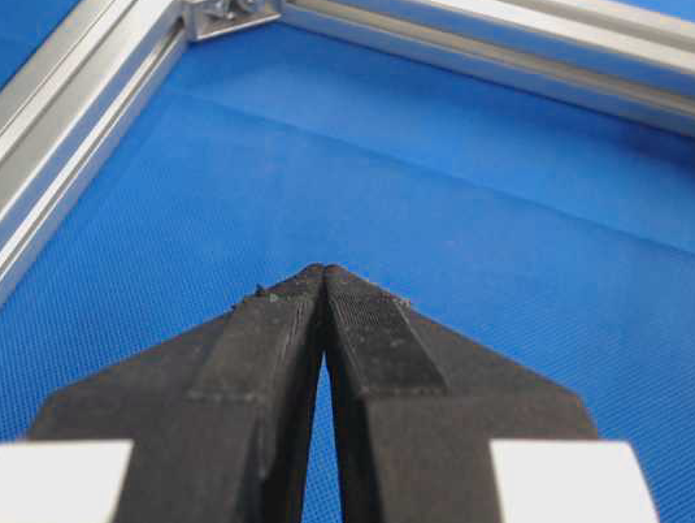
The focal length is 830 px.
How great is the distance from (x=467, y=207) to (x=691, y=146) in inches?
3.63

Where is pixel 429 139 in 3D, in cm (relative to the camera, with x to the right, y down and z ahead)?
(2.9, -4.4, 29.8)

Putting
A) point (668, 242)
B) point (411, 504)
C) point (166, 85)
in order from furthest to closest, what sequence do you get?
point (166, 85)
point (668, 242)
point (411, 504)

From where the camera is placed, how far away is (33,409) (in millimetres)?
222

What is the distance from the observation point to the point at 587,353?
0.816ft

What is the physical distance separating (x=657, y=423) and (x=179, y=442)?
7.77 inches

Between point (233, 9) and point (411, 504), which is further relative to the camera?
point (233, 9)

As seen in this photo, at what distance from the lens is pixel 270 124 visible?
0.974 ft

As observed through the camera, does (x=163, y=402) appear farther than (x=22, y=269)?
No

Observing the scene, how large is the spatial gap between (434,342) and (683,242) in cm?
20.6

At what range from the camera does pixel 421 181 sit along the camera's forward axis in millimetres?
285

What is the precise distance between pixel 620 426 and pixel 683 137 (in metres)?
0.127

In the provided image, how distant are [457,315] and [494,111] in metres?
0.094

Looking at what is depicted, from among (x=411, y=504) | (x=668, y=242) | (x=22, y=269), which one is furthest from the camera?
(x=668, y=242)

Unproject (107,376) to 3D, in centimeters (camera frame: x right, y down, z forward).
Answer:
(-2.4, 1.2, 8.3)

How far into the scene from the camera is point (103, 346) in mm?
236

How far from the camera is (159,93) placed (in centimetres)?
30.3

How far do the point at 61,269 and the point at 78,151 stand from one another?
41 mm

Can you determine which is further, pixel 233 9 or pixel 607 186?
pixel 233 9

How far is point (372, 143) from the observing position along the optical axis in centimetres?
29.4

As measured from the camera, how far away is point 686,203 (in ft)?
0.945

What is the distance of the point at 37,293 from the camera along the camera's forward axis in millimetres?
245

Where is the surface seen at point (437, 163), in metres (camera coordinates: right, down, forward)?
(0.031, -0.034, 0.291)
